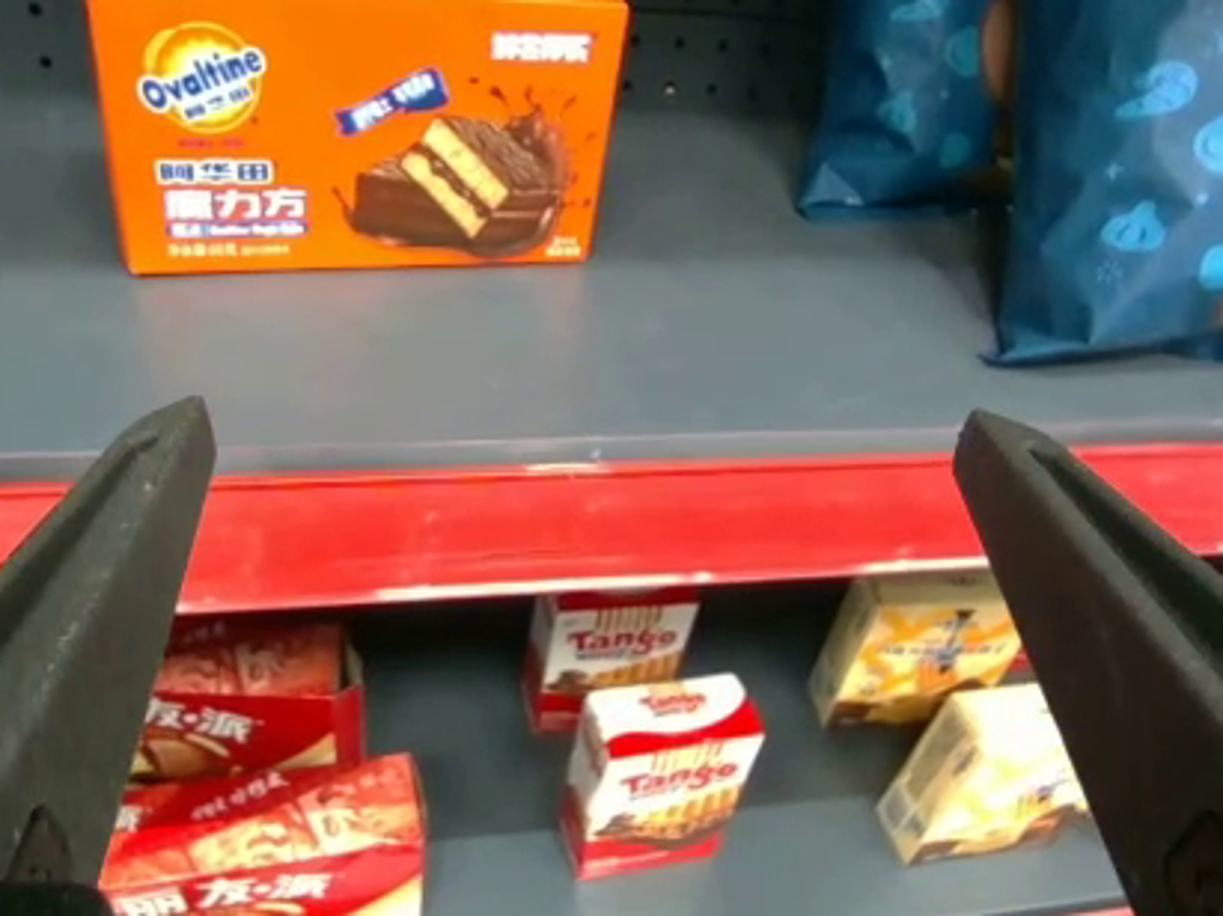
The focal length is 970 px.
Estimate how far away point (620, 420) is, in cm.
31.1
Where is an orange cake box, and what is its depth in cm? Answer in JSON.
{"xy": [358, 105], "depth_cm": 32.3}
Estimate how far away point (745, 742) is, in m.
0.537
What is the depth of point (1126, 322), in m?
0.333
